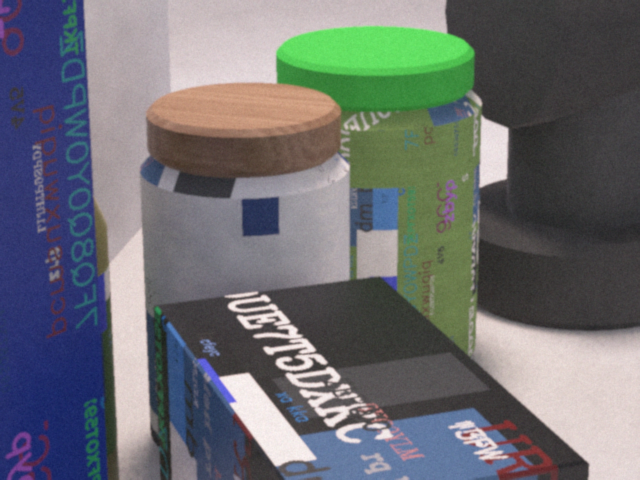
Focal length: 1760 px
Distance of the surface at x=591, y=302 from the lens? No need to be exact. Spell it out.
Six hundred sixty-four millimetres
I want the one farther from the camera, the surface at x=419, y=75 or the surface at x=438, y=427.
The surface at x=419, y=75
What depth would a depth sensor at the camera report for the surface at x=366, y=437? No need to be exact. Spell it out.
Four hundred sixteen millimetres
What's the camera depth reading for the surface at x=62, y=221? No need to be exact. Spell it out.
Three hundred ninety-one millimetres
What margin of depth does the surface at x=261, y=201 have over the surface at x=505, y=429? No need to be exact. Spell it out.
One hundred millimetres
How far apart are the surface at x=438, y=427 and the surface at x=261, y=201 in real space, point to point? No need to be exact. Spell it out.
One hundred twenty-two millimetres
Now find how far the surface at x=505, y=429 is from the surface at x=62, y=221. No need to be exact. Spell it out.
One hundred seventeen millimetres
